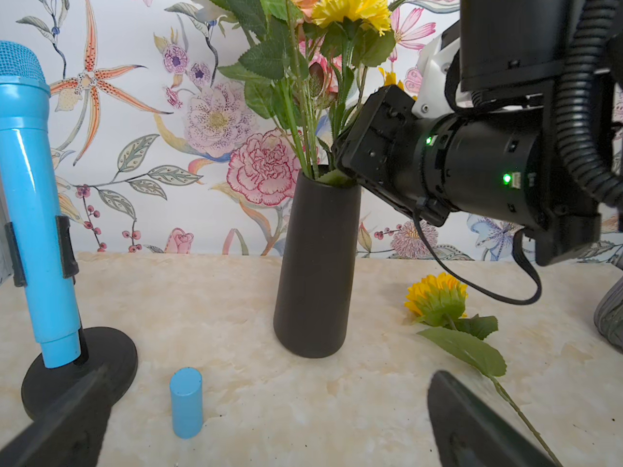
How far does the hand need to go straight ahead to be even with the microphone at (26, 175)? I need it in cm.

16.5 cm from the fingertips.

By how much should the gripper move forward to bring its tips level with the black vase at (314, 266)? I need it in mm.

Around 227 mm to go.

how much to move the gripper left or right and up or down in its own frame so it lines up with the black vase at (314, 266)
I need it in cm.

Move 4.8 cm right and 12.6 cm down.

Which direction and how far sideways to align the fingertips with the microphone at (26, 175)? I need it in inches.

Looks like 7.2 in left.

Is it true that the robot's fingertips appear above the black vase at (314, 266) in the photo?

No.

